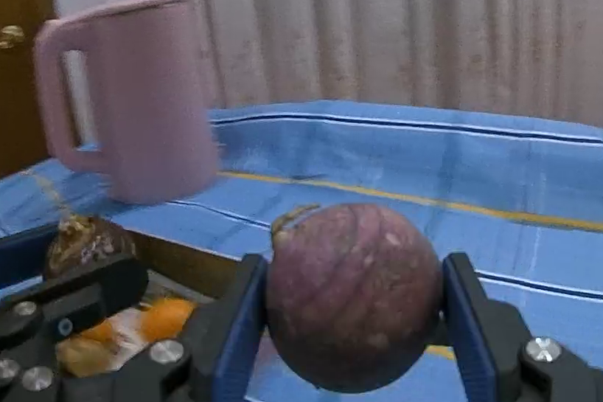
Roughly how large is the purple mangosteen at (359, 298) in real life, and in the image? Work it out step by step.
True size ≈ 4.2 cm
Edges: (266, 298), (441, 298)
Size in pixels = 441 - 266 = 175 px
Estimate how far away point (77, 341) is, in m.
0.226
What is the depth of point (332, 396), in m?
0.218
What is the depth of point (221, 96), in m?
1.119
